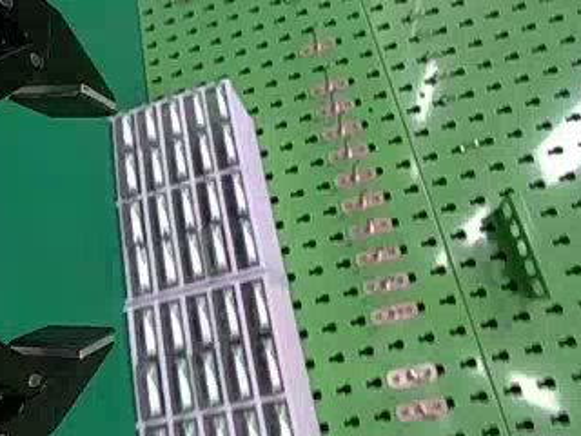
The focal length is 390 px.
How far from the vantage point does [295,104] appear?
2.581ft

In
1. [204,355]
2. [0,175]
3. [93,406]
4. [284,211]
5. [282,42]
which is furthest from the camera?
[282,42]

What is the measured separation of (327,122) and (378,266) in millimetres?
293

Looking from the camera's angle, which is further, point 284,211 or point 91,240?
point 284,211

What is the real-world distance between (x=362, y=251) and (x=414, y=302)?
4.74 inches

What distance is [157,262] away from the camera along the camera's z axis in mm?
584

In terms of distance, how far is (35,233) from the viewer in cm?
44.7

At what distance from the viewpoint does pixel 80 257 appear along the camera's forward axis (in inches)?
20.13

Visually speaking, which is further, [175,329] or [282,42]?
[282,42]

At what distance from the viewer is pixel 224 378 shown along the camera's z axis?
1.708 feet

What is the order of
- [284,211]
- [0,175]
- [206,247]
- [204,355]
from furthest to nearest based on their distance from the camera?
[284,211] → [206,247] → [204,355] → [0,175]

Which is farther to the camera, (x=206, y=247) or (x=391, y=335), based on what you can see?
(x=391, y=335)

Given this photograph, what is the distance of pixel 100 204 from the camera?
0.59 m

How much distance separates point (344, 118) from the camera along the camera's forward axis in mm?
757

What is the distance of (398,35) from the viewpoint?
78.1 centimetres

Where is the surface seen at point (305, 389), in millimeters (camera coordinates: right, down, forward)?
(24, 268, 607)

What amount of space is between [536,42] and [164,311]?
80.1cm

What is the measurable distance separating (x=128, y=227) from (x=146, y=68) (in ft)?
1.50

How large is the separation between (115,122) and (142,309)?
329 millimetres

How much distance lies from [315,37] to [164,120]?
14.84 inches

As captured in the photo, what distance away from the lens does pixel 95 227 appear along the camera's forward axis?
55.9cm

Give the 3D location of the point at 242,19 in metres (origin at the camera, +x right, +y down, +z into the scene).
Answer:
(-0.107, -0.441, 0.868)

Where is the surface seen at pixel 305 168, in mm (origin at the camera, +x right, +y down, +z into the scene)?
(29, -94, 746)
